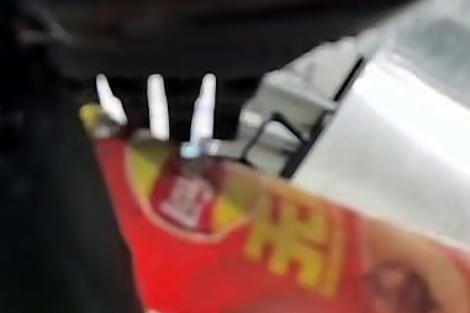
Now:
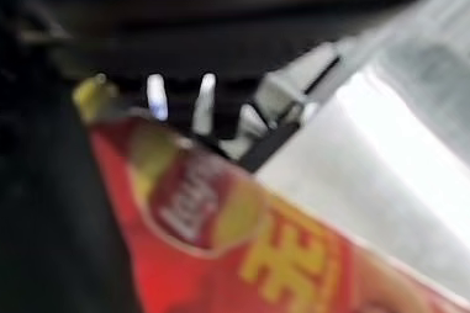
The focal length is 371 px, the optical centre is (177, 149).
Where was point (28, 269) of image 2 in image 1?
on the gripper
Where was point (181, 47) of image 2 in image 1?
on the gripper
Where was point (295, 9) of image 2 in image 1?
on the gripper
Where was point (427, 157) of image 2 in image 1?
[452, 127]
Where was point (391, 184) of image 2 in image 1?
[422, 162]
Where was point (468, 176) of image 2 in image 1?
out of view
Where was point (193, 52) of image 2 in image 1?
on the gripper
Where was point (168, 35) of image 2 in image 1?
on the gripper
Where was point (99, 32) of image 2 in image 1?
on the gripper
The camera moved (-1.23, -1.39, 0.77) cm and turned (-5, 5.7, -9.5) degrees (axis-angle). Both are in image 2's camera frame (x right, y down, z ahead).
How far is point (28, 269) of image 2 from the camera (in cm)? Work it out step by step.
Match in image 1: it moves with the camera, so can't triangulate
Estimated depth ≈ 6.3 cm
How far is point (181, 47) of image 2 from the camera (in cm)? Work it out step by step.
Match in image 1: it moves with the camera, so can't triangulate
Estimated depth ≈ 6.5 cm
